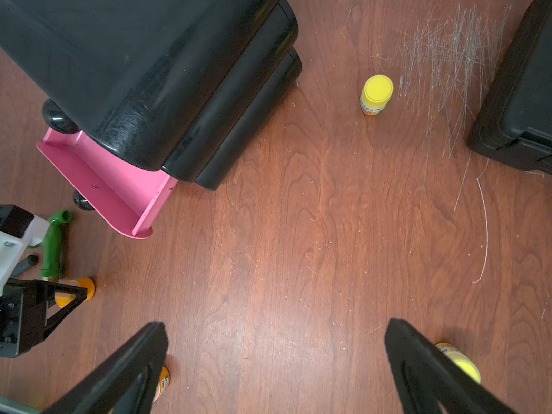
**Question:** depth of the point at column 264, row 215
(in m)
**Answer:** 0.323 meters.

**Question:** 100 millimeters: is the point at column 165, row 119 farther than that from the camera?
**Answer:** Yes.

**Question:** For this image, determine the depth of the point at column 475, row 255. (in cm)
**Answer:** 26.9 centimeters.

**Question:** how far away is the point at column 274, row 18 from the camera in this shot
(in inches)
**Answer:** 8.1 inches.

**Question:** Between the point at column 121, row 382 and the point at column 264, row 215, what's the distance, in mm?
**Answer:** 260 millimeters.

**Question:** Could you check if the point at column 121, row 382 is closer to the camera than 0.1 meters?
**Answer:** Yes.

